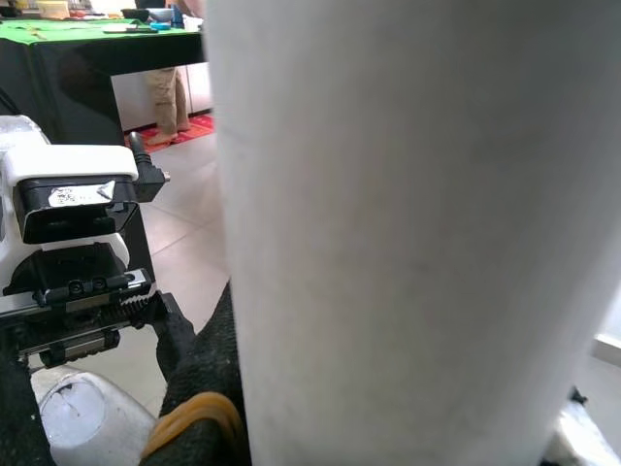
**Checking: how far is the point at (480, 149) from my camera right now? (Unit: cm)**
It's 4.2 cm away.

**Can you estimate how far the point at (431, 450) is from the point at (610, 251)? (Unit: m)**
Roughly 0.041 m in a straight line.

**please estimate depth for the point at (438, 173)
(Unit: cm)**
I'd say 4.3 cm.

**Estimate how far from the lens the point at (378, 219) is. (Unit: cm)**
About 4.8 cm from the camera.

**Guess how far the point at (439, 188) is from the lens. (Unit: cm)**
That's 4.4 cm.

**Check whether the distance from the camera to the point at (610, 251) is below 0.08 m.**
yep

